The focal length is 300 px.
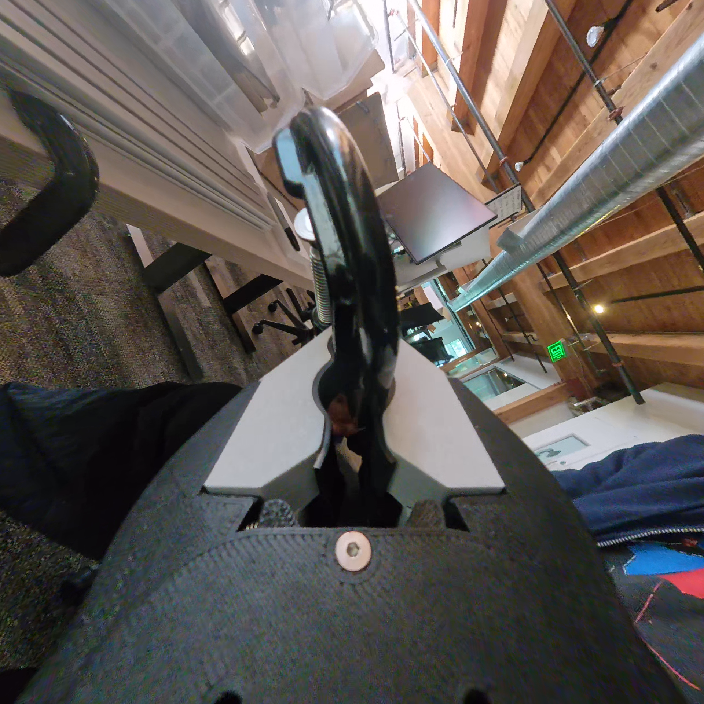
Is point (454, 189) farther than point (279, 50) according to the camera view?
Yes

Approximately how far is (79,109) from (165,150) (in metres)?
0.07

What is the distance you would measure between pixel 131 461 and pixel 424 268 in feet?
6.76

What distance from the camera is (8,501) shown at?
0.854 ft

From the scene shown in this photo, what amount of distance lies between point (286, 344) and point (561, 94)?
4248mm

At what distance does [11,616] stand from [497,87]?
6.40 metres

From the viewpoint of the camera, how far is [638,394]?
13.011 ft

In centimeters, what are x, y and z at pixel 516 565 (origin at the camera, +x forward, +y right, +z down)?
(4.9, 2.7, 3.5)

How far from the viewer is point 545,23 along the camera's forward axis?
2.77 metres

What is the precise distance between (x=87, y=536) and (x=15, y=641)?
1.875 feet

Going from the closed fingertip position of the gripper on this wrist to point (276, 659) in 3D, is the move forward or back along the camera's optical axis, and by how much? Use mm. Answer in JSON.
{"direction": "back", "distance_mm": 113}

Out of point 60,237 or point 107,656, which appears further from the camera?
point 60,237

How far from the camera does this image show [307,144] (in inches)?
2.62

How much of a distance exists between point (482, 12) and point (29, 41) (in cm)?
572.3

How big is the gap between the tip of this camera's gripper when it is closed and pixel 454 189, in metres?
1.73

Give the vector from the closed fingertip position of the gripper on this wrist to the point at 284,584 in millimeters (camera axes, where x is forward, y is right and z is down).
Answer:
(-106, -11, 53)

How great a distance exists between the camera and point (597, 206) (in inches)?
92.91

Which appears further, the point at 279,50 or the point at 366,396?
the point at 279,50

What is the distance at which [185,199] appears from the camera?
340 millimetres

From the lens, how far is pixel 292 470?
6.8cm

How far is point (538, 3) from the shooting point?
2.68 metres

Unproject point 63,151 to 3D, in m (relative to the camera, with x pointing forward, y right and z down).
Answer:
(0.201, -0.197, -0.137)

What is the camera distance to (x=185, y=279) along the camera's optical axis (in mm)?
1419

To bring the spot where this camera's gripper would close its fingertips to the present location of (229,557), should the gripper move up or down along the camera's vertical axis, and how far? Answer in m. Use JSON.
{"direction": "down", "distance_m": 0.051}

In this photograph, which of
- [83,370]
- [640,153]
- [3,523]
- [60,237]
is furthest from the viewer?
[640,153]

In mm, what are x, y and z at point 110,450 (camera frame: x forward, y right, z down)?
(280, -229, 93)

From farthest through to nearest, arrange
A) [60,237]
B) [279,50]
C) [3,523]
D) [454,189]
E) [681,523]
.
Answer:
[454,189] > [3,523] > [279,50] > [681,523] > [60,237]
